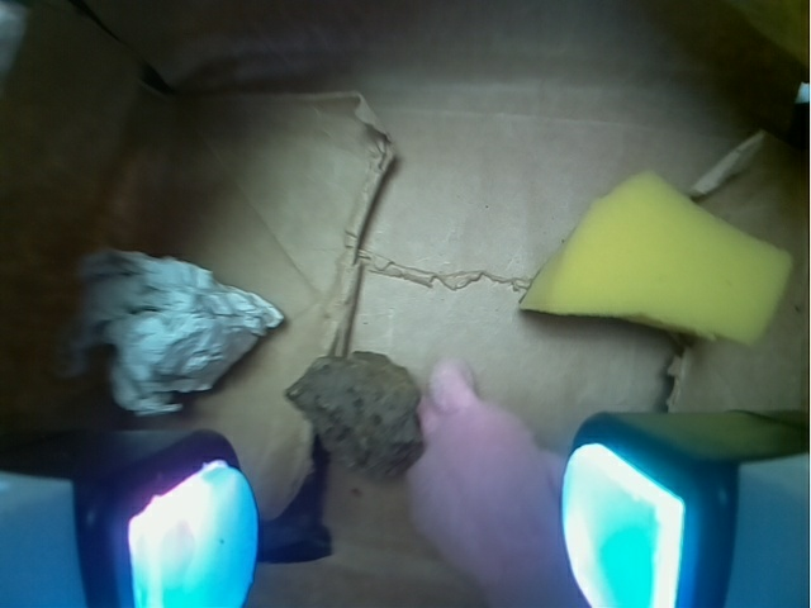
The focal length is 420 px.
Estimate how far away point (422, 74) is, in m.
0.15
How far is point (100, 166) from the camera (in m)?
0.14
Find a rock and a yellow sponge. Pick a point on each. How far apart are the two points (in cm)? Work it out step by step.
Rock: at (359, 399), depth ~ 11.5 cm
Yellow sponge: at (649, 259), depth ~ 10.3 cm
Difference across the image ~ 8.3 cm
Depth difference = 11.5 - 10.3 = 1.2 cm
Straight-line distance = sqrt(difference across the image**2 + depth difference**2) = sqrt(8.3**2 + 1.2**2) = 8.4 cm
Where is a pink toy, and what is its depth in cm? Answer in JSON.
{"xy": [483, 487], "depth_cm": 10.6}
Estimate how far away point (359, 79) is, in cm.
15.2
